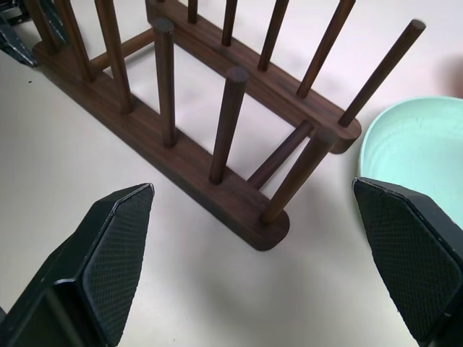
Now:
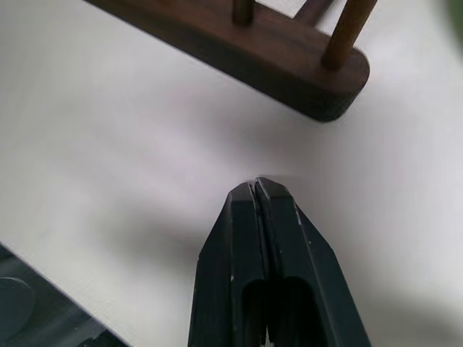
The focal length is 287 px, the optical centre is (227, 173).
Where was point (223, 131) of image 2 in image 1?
[198, 245]
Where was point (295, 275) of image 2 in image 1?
on the gripper
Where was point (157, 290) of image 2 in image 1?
out of view
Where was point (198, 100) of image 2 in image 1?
[185, 219]
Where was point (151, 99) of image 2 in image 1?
[153, 213]
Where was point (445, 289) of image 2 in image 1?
out of view
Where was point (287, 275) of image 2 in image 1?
on the gripper
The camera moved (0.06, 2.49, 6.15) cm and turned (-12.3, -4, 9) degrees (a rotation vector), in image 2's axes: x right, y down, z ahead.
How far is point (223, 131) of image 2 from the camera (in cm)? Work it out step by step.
In image 1: (198, 245)
Lens distortion: small
Corrected for the turn = (198, 245) rotated by (12.3, 4, -9) degrees = (225, 184)
Shift in y = 184 - 131 = 53 px
Pixels from centre = 184 - 173 = 11 px
Depth = (focal length * move down - pixels from centre * move ahead) / shift = (287 * 2.49 - 11 * 6.15) / 53 = (714.63 - 67.65) / 53 = 646.98 / 53 = 12.2 cm
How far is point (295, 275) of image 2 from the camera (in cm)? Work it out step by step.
In image 1: it moves with the camera, so can't triangulate
Estimated depth: about 5.7 cm
